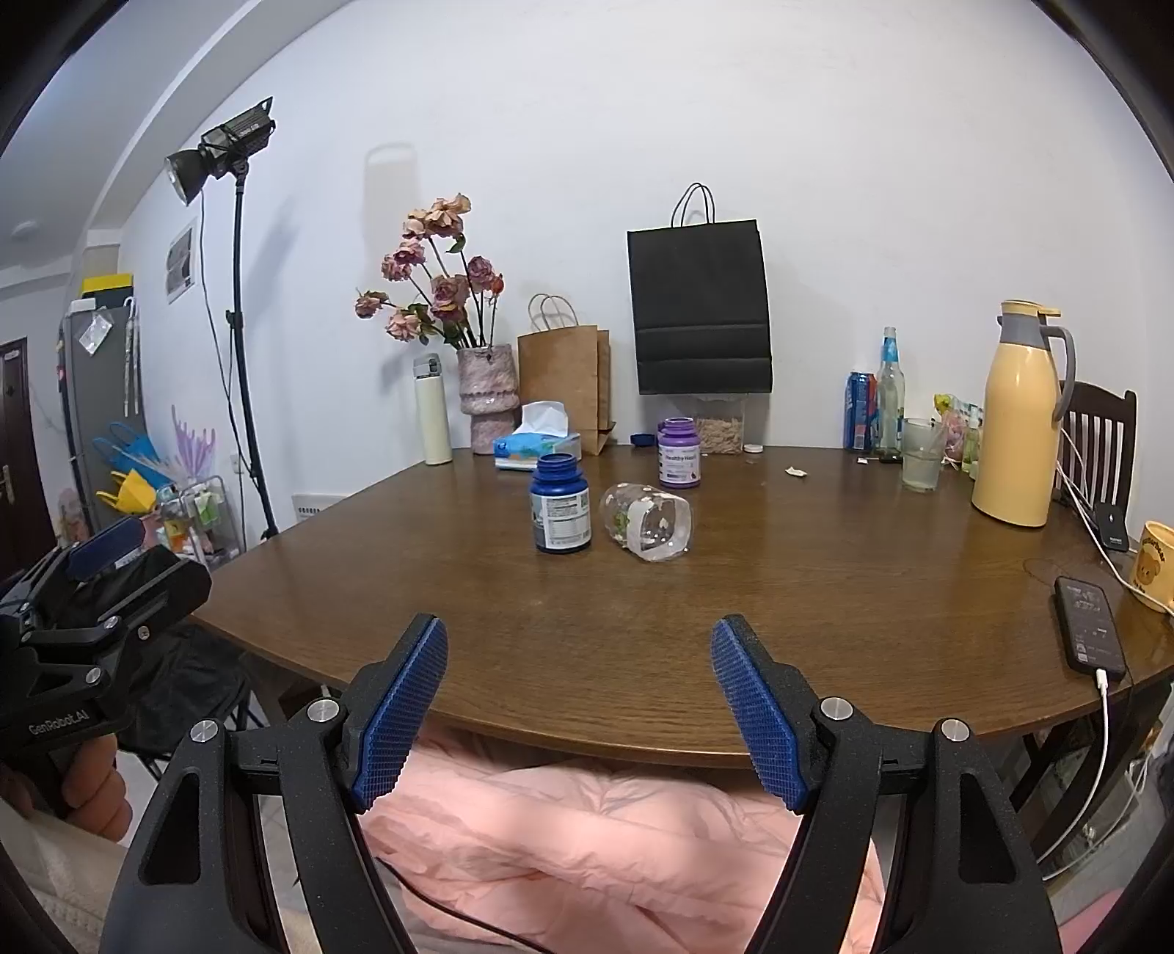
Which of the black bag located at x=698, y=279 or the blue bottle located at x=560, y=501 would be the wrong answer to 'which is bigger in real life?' the blue bottle
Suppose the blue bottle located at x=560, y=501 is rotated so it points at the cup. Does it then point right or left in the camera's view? right
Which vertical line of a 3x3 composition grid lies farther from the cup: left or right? left
